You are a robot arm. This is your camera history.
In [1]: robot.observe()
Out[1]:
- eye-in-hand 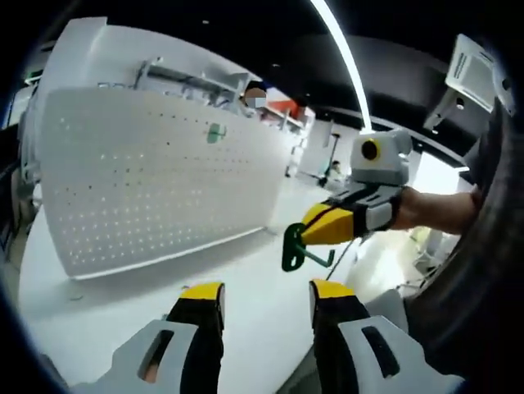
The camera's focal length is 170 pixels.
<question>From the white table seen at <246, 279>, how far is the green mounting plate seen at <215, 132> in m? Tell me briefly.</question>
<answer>Looks like 0.357 meters.</answer>
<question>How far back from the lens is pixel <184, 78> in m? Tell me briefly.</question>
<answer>Around 1.820 meters.</answer>
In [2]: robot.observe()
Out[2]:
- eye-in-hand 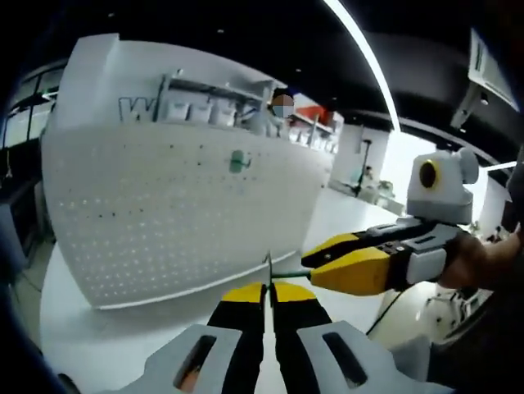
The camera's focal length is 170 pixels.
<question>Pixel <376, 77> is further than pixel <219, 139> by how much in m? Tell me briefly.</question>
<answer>About 1.436 meters further away.</answer>
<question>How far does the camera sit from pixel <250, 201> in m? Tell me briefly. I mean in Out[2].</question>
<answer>Estimated at 0.390 meters.</answer>
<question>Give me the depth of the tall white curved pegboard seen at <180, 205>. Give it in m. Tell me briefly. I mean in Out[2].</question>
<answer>Close to 0.283 meters.</answer>
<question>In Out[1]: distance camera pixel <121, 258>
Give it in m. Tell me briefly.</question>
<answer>Its depth is about 0.273 meters.</answer>
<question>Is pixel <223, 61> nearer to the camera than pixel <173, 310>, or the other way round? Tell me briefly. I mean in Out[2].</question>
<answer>That's pixel <173, 310>.</answer>
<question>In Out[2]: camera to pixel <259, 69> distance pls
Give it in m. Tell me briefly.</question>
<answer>Somewhere near 2.589 meters.</answer>
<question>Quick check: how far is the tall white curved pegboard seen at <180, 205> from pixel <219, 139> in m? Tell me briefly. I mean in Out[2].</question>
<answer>Somewhere around 0.134 meters.</answer>
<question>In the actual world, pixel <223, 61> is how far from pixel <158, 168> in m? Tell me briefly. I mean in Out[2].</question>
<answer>Approximately 3.048 meters.</answer>
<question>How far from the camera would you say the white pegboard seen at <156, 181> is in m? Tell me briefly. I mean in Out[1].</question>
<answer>Around 0.294 meters.</answer>
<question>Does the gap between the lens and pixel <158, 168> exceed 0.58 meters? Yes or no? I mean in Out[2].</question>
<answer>No.</answer>
